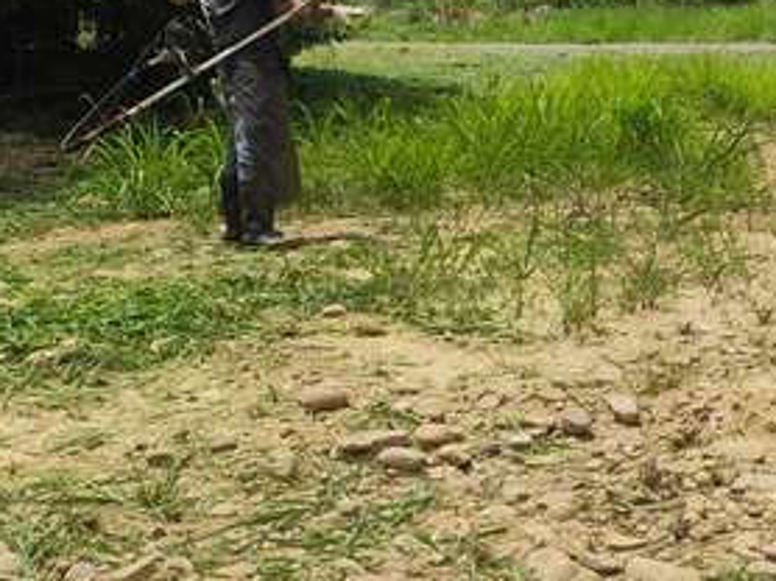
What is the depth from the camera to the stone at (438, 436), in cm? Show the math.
Edge pixels: (412, 437), (463, 435)
Actual size across the line of sight ~ 13.1 cm
Size in pixels = sqrt((463 - 412)**2 + (437 - 435)**2) = 51 px
Focal length ~ 1610 px
Distance = focal length * actual size / size in pixels = 1610 * 13.1 / 51 = 413.5 cm
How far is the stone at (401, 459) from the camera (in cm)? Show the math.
Edge pixels: (375, 458), (428, 460)
Actual size across the line of sight ~ 13.3 cm
Size in pixels = sqrt((428 - 375)**2 + (460 - 458)**2) = 53 px
Distance = focal length * actual size / size in pixels = 1610 * 13.3 / 53 = 404.0 cm
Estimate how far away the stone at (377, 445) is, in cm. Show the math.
Edge pixels: (334, 451), (411, 434)
Actual size across the line of sight ~ 19.7 cm
Size in pixels = sqrt((411 - 334)**2 + (451 - 434)**2) = 79 px
Distance = focal length * actual size / size in pixels = 1610 * 19.7 / 79 = 401.5 cm
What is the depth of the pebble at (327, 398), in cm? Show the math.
Edge pixels: (298, 403), (350, 394)
Actual size across the line of sight ~ 14.4 cm
Size in pixels = sqrt((350 - 298)**2 + (403 - 394)**2) = 53 px
Distance = focal length * actual size / size in pixels = 1610 * 14.4 / 53 = 437.4 cm
